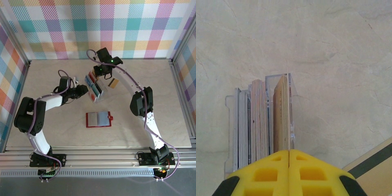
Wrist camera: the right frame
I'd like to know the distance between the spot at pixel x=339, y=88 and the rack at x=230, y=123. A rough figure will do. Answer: 0.17m.
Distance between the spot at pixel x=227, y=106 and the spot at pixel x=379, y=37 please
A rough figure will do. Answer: 0.25m.
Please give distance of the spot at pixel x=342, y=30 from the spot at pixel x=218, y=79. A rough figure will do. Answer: 0.21m.
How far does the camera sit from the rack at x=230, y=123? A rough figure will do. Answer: 0.24m.
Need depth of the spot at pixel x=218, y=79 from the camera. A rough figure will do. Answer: 0.25m.
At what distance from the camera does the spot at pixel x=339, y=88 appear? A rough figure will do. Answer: 0.23m.
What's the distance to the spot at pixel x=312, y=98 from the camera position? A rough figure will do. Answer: 0.23m.
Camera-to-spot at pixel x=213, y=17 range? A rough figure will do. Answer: 0.27m.
